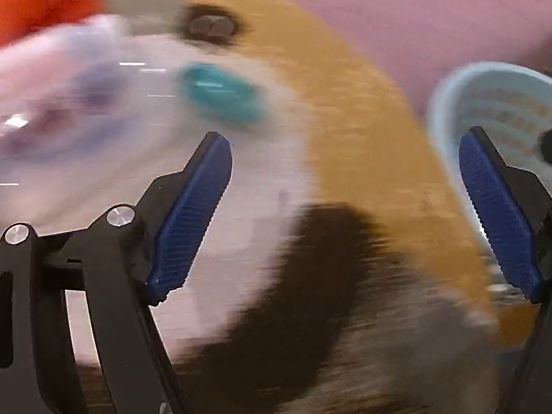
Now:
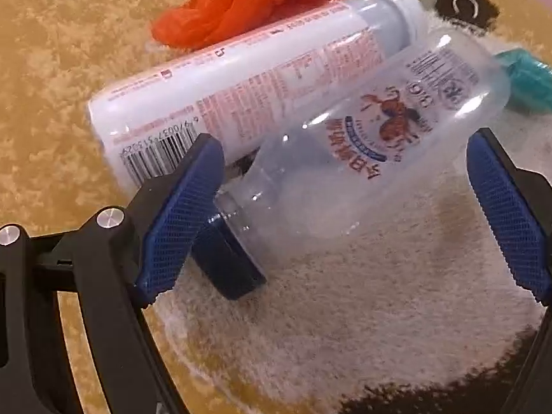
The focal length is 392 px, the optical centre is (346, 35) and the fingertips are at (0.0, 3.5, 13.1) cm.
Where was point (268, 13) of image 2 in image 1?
[1, 41]
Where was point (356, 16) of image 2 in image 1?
[48, 40]
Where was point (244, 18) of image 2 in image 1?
out of view
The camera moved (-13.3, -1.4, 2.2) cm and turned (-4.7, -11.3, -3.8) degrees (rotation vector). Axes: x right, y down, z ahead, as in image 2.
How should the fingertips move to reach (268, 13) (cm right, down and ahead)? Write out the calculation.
In image 1: (1, 41)
Lens distortion: too large to triangulate
Depth by eye ≈ 18.1 cm
Right of the camera = (x − centre x) × depth ÷ focal length = (268 − 346) × 18.1 ÷ 392 = -3.6 cm
Down from the camera = (y − centre y) × depth ÷ focal length = (13 − 35) × 18.1 ÷ 392 = -1.0 cm
From the fingertips = (right, down, depth) − fingertips = (-3.6, -1.0, 18.1) − (0.0, 3.5, 13.1) = (-3.6, -4.5, 5.0) cm
Between the fingers? no
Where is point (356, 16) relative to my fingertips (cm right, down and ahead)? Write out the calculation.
In image 1: (48, 40)
Lens distortion: too large to triangulate
Depth by eye ≈ 18.2 cm
Right of the camera = (x − centre x) × depth ÷ focal length = (356 − 346) × 18.2 ÷ 392 = 0.5 cm
Down from the camera = (y − centre y) × depth ÷ focal length = (16 − 35) × 18.2 ÷ 392 = -0.9 cm
From the fingertips = (right, down, depth) − fingertips = (0.5, -0.9, 18.2) − (0.0, 3.5, 13.1) = (0.5, -4.4, 5.1) cm
Between the fingers? no
